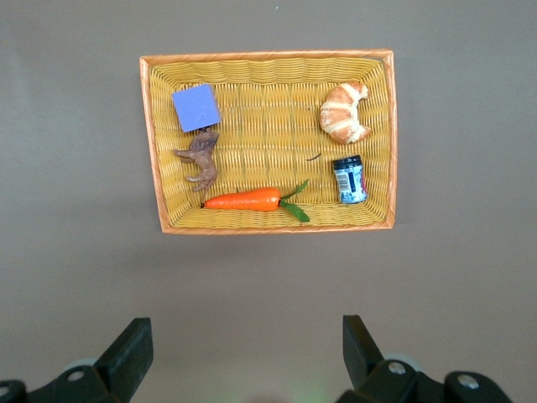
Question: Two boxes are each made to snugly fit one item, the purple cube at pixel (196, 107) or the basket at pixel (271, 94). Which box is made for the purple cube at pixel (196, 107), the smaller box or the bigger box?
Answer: the smaller box

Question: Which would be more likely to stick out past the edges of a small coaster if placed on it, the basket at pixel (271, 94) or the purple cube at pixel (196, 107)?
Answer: the basket

